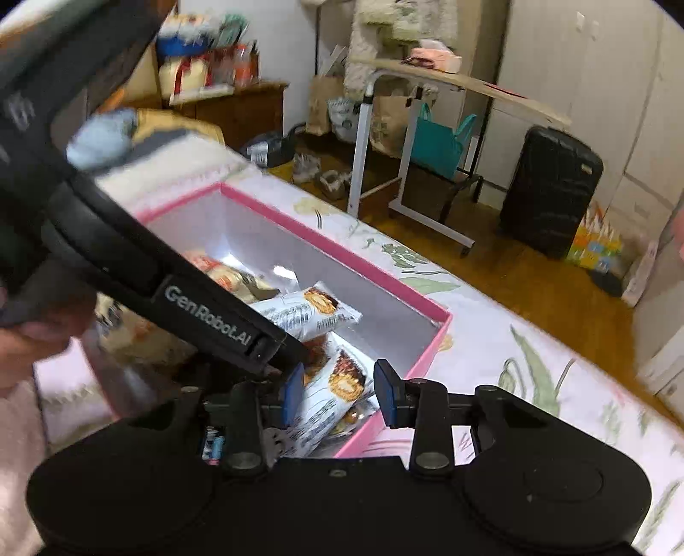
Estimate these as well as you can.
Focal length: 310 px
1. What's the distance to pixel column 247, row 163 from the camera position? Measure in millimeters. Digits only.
649
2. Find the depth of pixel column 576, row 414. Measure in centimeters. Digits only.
26.4
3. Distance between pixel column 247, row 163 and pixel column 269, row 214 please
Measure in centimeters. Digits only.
43.4
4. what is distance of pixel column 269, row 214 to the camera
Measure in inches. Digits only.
11.7
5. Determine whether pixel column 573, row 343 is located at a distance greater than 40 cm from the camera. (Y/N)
Y
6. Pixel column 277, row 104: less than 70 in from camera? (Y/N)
Y
